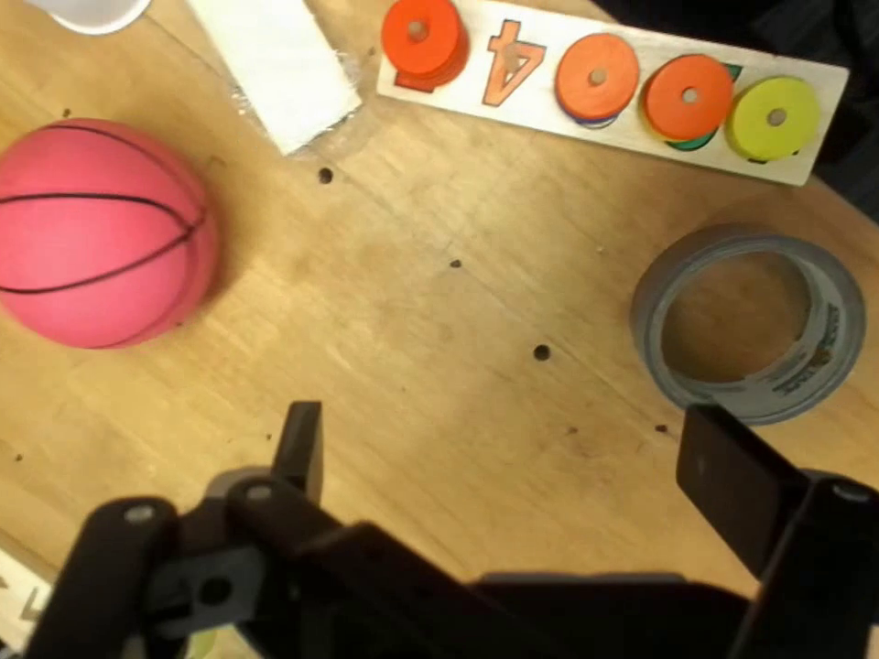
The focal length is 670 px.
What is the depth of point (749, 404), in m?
0.327
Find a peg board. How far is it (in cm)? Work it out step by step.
Position in the image: (625, 131)
Edges: (394, 45), (828, 128)
Apparent size = sqrt((828 - 394)^2 + (128 - 45)^2) = 442 px
Real size ≈ 20.4 cm
Depth = focal length * real size / apparent size = 670 * 20.4 / 442 = 30.9 cm
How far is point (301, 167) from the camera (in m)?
0.386
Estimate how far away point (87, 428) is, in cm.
46.7
